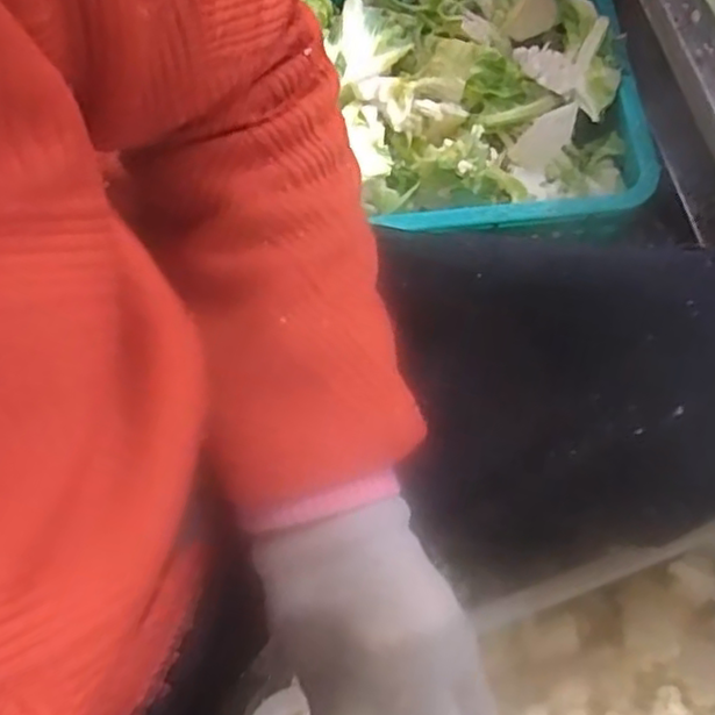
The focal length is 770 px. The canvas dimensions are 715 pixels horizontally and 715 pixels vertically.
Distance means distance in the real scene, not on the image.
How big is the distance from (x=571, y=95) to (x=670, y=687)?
18.59 inches

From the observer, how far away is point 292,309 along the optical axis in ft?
1.037

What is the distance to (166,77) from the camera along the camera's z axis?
269 millimetres

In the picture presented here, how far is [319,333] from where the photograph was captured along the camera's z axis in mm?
318

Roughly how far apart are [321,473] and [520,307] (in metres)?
0.124

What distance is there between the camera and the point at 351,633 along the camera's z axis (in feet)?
1.039

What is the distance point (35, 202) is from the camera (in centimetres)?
18.4

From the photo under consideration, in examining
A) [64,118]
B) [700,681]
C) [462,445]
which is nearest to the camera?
[64,118]

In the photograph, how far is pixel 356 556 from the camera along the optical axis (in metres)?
0.315

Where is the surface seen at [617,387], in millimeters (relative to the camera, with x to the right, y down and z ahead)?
(122, 13, 345)

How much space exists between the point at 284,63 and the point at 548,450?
0.698ft

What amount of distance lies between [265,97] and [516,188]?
35.0 centimetres

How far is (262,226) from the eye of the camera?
31.9cm

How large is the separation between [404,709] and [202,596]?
98mm

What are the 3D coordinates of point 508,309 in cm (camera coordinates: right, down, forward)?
(7.5, -2.4, 36.5)

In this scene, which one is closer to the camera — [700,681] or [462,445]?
[462,445]

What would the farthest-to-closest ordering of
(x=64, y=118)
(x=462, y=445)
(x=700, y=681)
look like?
(x=700, y=681)
(x=462, y=445)
(x=64, y=118)

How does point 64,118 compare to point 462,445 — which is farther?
point 462,445

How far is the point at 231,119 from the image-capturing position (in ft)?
1.032

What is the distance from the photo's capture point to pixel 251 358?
315 millimetres

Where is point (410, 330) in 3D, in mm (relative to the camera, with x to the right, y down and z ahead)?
(29, -15, 383)

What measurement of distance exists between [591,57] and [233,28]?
1.551 ft
